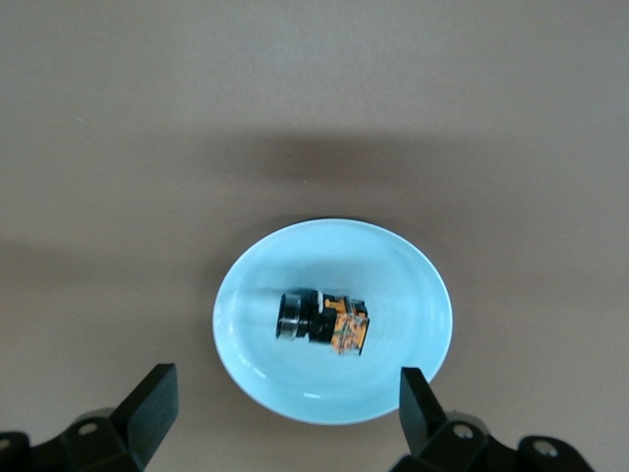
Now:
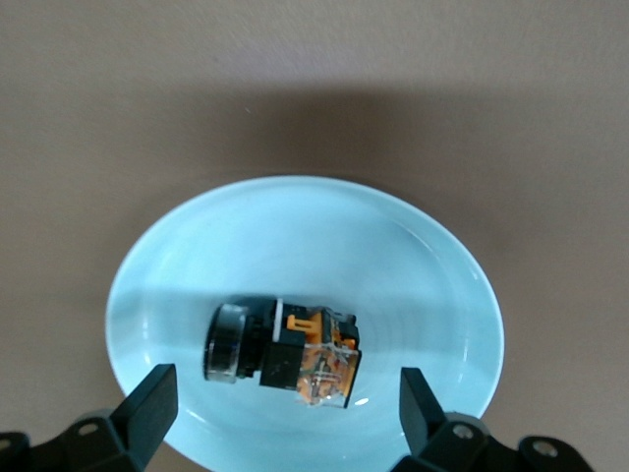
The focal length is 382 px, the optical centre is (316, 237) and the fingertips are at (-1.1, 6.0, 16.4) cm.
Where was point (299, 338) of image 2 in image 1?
[333, 312]
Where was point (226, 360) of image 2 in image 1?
[291, 326]
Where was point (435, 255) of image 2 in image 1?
[411, 263]
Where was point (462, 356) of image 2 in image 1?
[429, 318]
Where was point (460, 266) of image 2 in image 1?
[426, 270]
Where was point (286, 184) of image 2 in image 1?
[326, 223]
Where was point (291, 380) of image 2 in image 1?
[328, 336]
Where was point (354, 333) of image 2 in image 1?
[364, 309]
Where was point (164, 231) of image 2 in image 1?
[252, 252]
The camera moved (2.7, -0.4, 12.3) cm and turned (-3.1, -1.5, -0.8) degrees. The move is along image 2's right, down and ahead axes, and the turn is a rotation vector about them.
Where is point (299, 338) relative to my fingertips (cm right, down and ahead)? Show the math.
Match in image 1: (333, 312)
Lens distortion: small
Corrected for the turn = (333, 312) rotated by (3.1, 1.5, 0.8) degrees = (342, 291)
Parallax in y = 291 - 338 = -47 px
Pixels from centre = 291 - 237 = 54 px
Depth = (focal length · move down - pixels from centre · move ahead) / parallax = (382 · (-0.4) - 54 · 12.3) / (-47) = (-152.8 - 664.2) / (-47) = -817 / (-47) = 17.4 cm
Right of the camera = (x - centre x) · depth / focal length = (299 - 316) · 17.4 / 382 = -0.8 cm
Down from the camera = (y - centre y) · depth / focal length = (338 - 237) · 17.4 / 382 = 4.6 cm
Offset = (right, down, depth) - fingertips = (-0.8, 4.6, 17.4) - (-1.1, 6.0, 16.4) = (0.3, -1.4, 1.0) cm
Would the fingertips close on that exact spot? maybe
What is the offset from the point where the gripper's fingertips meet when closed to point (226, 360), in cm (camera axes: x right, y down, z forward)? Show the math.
Match in image 1: (291, 326)
Lens distortion: small
Corrected for the turn = (291, 326) rotated by (3.1, 1.5, 0.8) degrees = (300, 304)
Parallax in x = 300 - 226 = 74 px
Pixels from centre = 300 - 316 = -16 px
Depth = (focal length · move right - pixels from centre · move ahead) / parallax = (382 · 2.7 - (-16) · 12.3) / 74 = (1031.4 - (-196.8)) / 74 = 1228.2 / 74 = 16.6 cm
Right of the camera = (x - centre x) · depth / focal length = (226 - 316) · 16.6 / 382 = -3.9 cm
Down from the camera = (y - centre y) · depth / focal length = (360 - 237) · 16.6 / 382 = 5.3 cm
Offset = (right, down, depth) - fingertips = (-3.9, 5.3, 16.6) - (-1.1, 6.0, 16.4) = (-2.8, -0.7, 0.2) cm
Would the fingertips close on that exact spot? maybe
